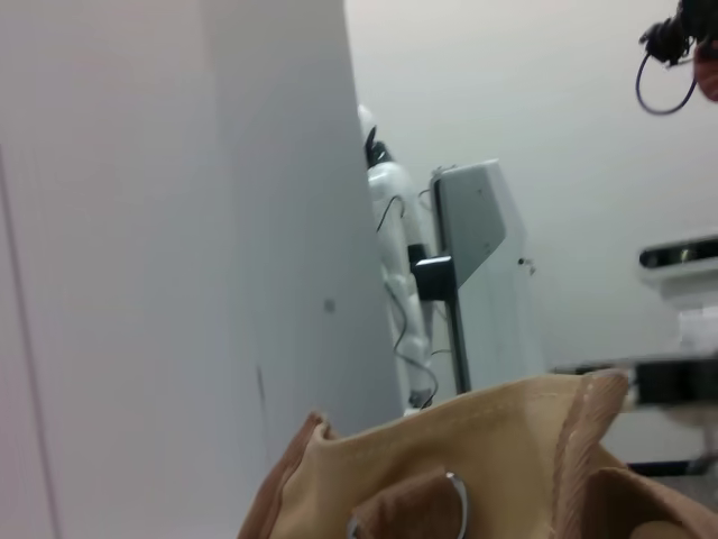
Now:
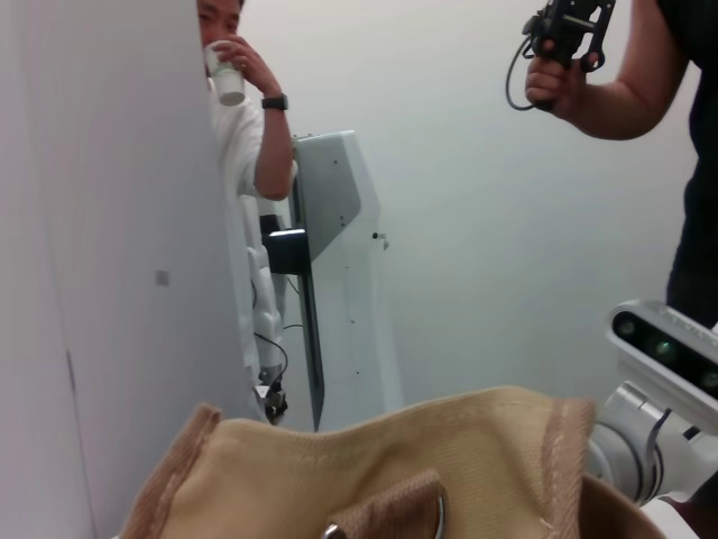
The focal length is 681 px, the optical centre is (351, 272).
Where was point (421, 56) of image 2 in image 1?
[564, 81]
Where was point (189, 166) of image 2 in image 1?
[348, 207]
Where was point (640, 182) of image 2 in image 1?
out of view
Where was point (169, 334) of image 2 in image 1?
[335, 355]
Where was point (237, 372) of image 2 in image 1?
[393, 391]
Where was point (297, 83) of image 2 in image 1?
[440, 117]
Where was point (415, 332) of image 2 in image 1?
[567, 357]
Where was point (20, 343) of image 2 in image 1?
[223, 361]
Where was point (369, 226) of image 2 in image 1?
[515, 252]
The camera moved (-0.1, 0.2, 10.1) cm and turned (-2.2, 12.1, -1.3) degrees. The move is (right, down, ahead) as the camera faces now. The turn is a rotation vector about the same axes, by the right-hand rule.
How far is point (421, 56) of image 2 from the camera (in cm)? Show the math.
Match in image 1: (564, 81)
Lens distortion: small
Without the rotation = (564, 81) rotated by (2.2, -12.1, 1.3) degrees = (420, 64)
Disparity in y = 64 - 56 = 8 px, too small to triangulate
Estimated depth ≈ 245.7 cm
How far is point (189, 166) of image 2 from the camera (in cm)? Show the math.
Match in image 1: (348, 207)
Lens distortion: small
Without the rotation = (348, 207) rotated by (2.2, -12.1, 1.3) degrees = (203, 177)
Disparity in x = 203 - 189 = 14 px
Pixels from centre = 203 - 351 = -148 px
Depth = (focal length * move right - pixels from centre * move ahead) / disparity = (681 * (-0.1) - (-148) * 10.1) / 14 = (-68.1 - (-1494.8)) / 14 = 1426.7 / 14 = 101.9 cm
